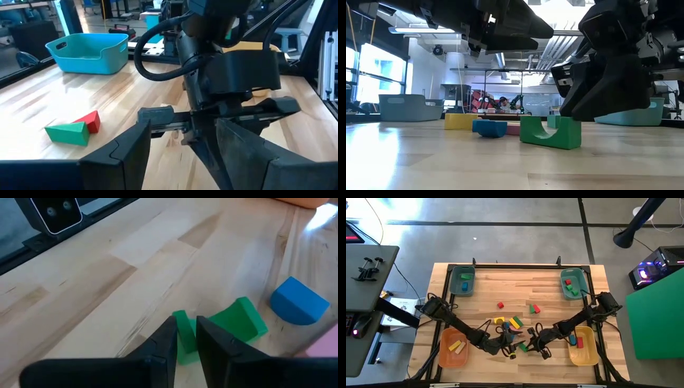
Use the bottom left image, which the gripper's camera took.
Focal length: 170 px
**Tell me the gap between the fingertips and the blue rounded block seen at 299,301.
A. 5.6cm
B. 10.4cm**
B

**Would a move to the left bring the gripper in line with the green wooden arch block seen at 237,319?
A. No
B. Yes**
A

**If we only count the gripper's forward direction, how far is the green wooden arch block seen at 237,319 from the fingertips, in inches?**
0.4in

